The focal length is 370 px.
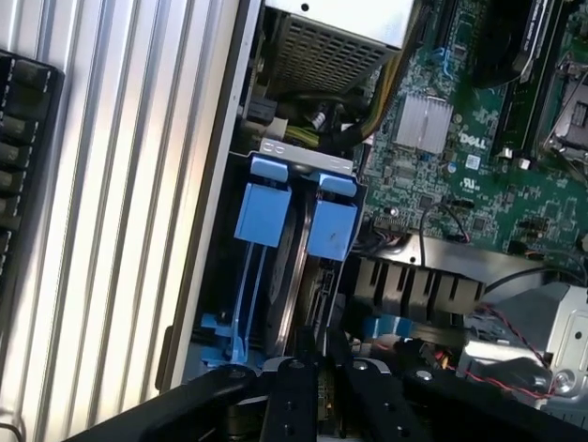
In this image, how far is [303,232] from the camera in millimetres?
184

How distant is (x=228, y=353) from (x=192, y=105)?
0.210 metres

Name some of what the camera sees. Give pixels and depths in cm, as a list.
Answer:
- disk (312, 305): 18.5 cm

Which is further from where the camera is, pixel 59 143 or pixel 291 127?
pixel 59 143

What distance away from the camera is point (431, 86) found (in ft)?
1.049

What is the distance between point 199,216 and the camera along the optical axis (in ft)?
0.501

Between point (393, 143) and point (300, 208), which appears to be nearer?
point (300, 208)

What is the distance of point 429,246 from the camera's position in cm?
35.0

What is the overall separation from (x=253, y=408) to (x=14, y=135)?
27.2 centimetres

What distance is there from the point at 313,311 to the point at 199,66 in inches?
9.21

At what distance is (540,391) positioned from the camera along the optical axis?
0.672ft

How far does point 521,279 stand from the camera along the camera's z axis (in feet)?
1.184

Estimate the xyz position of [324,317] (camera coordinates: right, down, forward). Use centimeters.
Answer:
(1.5, 4.9, 18.8)

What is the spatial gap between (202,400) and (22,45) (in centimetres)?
32.5

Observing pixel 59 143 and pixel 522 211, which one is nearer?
pixel 59 143

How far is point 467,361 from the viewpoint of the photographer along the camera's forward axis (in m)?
0.265

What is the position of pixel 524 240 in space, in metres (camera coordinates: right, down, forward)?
(0.221, 0.019, 0.352)

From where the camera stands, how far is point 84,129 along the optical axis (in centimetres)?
30.0
